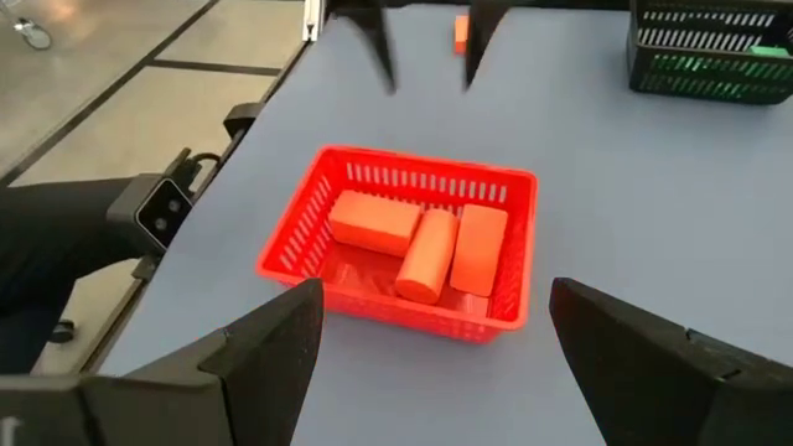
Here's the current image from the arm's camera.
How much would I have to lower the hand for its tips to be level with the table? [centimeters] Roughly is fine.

About 14 cm

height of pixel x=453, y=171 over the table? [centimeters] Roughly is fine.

About 5 cm

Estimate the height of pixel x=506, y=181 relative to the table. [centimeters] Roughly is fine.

About 5 cm

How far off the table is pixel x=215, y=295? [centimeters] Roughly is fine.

About 0 cm

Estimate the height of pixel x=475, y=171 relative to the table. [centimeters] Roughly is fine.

About 5 cm

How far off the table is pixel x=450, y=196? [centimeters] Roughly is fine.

About 3 cm

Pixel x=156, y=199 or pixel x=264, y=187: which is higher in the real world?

Pixel x=156, y=199

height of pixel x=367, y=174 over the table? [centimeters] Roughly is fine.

About 4 cm

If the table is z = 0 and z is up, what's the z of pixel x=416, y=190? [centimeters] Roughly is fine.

About 3 cm

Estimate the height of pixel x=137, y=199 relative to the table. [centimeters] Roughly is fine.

About 5 cm

